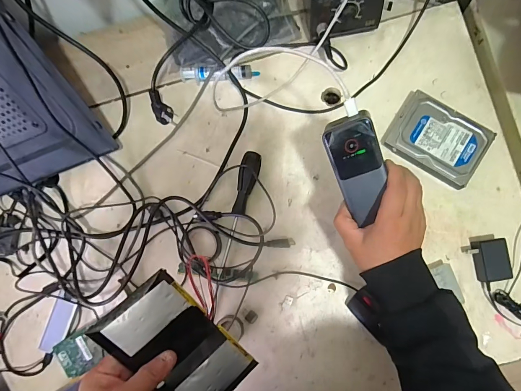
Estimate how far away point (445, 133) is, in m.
0.501
